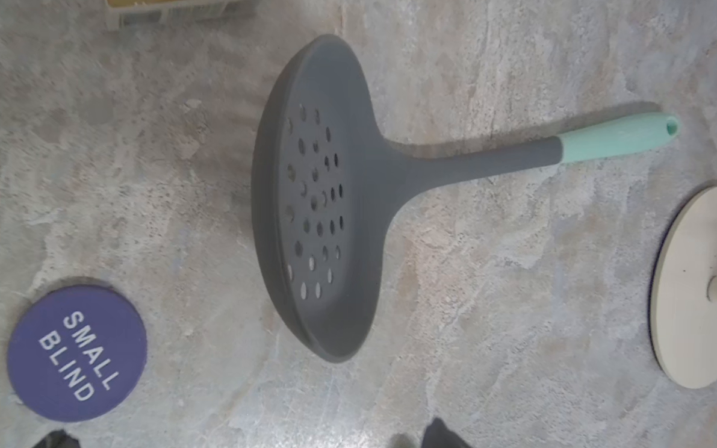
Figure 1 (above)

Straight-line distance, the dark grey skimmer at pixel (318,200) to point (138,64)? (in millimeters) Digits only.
81
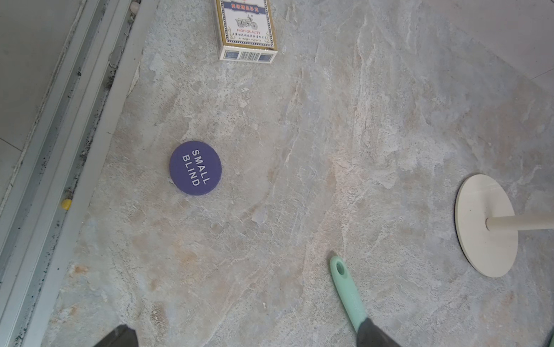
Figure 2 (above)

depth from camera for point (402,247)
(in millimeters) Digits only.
303
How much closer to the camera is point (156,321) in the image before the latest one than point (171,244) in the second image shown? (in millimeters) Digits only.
45
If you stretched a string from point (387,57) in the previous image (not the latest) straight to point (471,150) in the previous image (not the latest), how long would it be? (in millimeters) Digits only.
67
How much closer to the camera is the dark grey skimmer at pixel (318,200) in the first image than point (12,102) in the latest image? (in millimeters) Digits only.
33
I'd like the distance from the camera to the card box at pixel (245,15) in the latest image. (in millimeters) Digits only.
254
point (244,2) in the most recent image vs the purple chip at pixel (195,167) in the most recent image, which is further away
point (244,2) in the most recent image
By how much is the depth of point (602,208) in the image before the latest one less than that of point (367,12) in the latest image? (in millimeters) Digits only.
70
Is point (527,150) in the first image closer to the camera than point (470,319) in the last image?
yes
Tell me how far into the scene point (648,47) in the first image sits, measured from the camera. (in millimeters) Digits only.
306
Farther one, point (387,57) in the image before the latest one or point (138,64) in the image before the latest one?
point (387,57) in the image before the latest one
